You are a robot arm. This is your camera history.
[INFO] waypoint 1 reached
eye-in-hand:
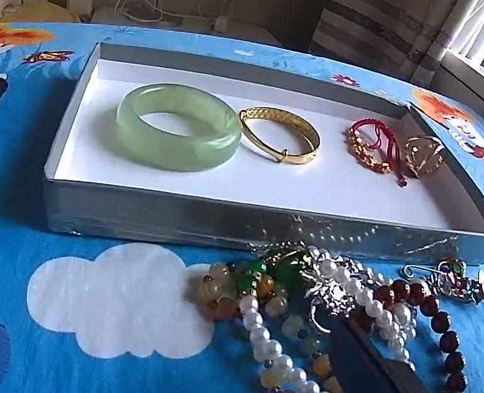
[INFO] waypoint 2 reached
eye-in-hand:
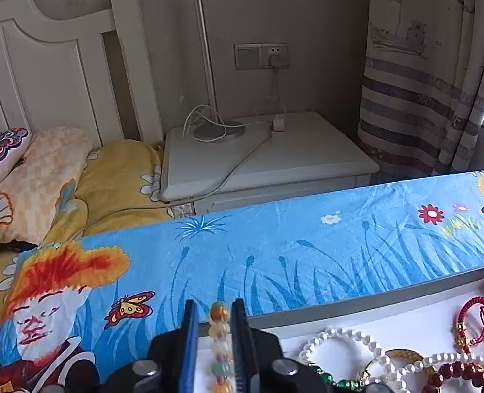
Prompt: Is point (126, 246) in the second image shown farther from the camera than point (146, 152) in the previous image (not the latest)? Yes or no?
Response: yes

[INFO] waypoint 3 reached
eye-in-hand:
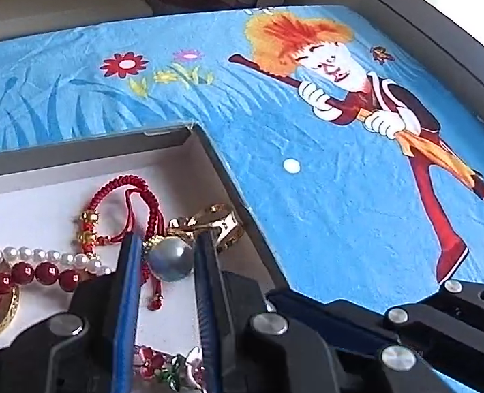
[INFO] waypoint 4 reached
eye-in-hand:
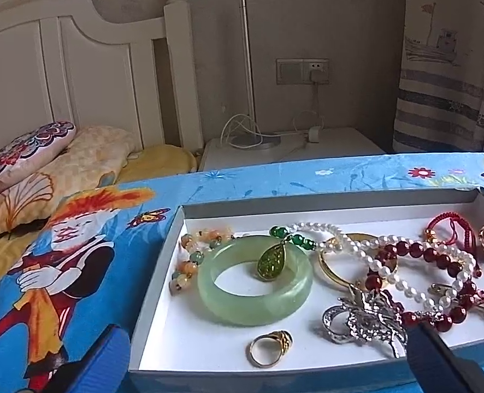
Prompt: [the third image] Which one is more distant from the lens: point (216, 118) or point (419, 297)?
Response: point (216, 118)

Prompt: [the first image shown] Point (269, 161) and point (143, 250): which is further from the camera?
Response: point (269, 161)

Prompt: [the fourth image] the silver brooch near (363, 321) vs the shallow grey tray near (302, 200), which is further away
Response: the shallow grey tray

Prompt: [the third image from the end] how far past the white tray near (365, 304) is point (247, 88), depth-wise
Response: 756 millimetres

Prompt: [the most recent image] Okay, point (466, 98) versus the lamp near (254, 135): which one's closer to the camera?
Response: point (466, 98)

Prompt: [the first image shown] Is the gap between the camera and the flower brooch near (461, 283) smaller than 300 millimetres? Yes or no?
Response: yes

